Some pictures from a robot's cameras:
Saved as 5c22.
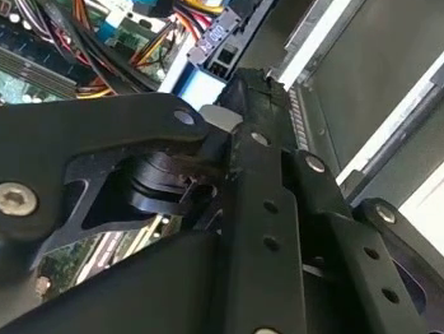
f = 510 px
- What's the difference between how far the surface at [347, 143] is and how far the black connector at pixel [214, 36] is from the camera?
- About 108 mm
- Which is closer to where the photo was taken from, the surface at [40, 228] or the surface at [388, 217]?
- The surface at [40, 228]
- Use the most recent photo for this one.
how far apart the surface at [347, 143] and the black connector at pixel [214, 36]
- About 129 mm
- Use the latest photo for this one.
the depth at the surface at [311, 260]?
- About 102 mm
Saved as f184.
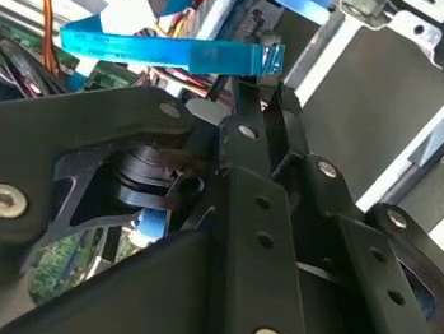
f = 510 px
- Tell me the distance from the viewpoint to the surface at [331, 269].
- About 98 mm
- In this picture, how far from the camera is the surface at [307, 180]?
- About 122 mm
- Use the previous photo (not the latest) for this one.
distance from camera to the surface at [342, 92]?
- About 290 mm
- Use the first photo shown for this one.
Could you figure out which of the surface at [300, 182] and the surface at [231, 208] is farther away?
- The surface at [300, 182]
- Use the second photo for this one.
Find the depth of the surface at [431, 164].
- About 167 mm
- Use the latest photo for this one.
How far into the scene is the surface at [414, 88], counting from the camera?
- About 203 mm
